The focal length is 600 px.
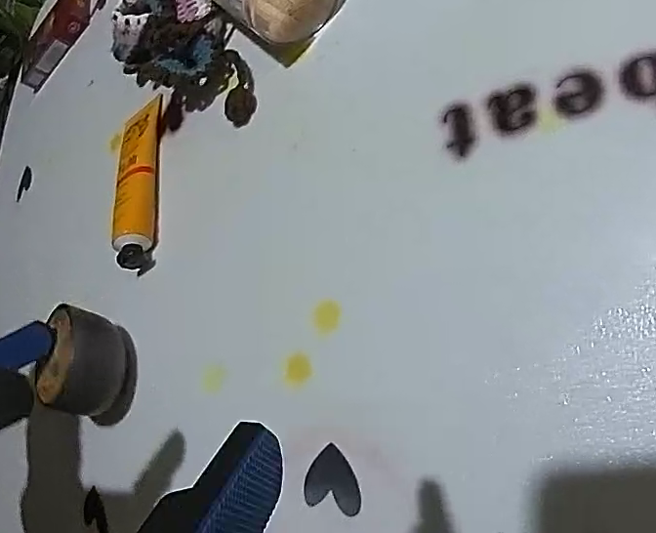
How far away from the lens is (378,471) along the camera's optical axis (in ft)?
0.72

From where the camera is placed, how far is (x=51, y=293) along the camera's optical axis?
40.6cm

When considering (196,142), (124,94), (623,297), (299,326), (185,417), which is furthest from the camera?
(124,94)

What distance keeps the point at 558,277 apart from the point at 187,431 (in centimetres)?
19.4

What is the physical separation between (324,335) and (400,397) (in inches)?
1.73

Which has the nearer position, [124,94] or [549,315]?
[549,315]

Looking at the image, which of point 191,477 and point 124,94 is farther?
point 124,94

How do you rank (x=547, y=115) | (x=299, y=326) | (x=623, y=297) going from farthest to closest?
1. (x=299, y=326)
2. (x=547, y=115)
3. (x=623, y=297)

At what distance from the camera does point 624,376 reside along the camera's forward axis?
170 mm

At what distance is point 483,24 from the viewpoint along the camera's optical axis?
0.757 ft

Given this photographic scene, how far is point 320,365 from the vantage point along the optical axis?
0.24 m

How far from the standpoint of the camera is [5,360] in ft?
0.94

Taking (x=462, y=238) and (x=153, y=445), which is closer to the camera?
(x=462, y=238)

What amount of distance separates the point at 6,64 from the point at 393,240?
136.2 cm

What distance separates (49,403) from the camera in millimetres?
289

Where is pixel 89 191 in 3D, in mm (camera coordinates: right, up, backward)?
(-170, 50, -397)

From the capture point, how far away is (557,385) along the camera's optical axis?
184 mm

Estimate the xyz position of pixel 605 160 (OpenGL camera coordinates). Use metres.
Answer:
(0.094, 0.037, -0.188)

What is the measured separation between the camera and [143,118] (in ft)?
1.18

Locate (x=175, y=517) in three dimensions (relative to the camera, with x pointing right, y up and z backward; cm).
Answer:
(-2.6, -3.9, -8.9)

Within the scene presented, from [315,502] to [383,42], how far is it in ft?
0.66

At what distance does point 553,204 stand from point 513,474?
0.310ft

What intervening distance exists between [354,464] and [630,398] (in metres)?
0.11
